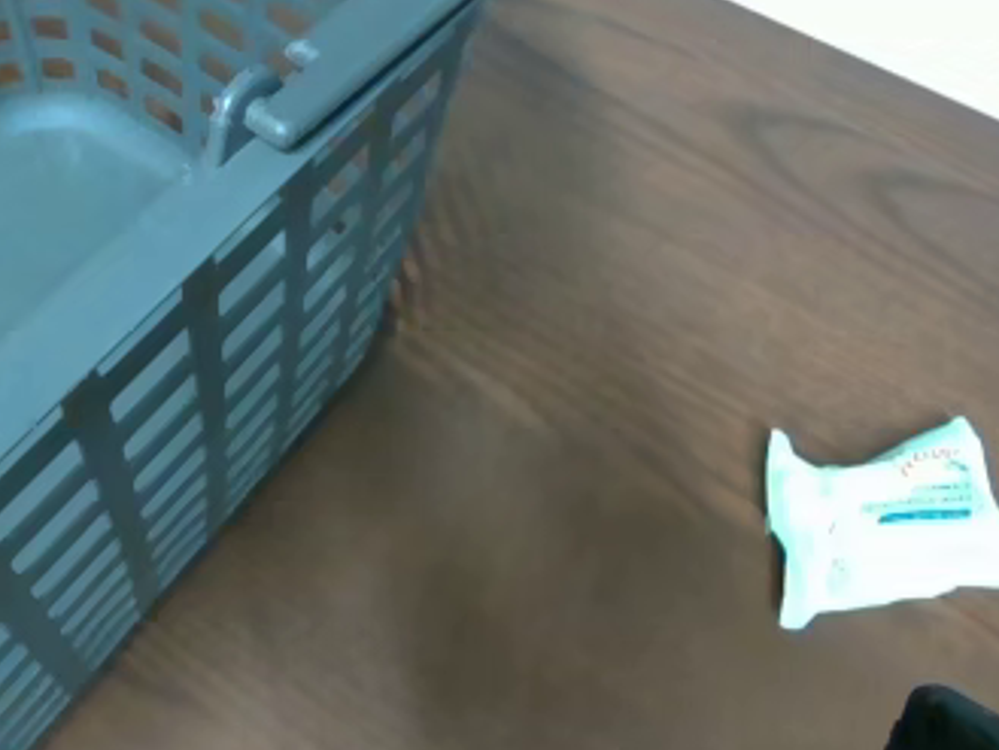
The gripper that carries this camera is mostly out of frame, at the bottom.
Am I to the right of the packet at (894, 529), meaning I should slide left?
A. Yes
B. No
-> B
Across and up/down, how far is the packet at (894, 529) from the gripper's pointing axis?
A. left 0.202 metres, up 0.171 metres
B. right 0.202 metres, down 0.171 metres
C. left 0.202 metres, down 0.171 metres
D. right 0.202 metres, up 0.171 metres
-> B
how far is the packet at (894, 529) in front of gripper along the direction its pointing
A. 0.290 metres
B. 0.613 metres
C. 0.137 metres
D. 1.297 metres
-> A
